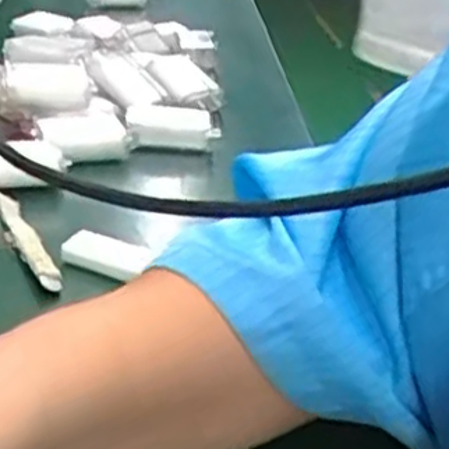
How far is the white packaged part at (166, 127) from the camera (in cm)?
63.5
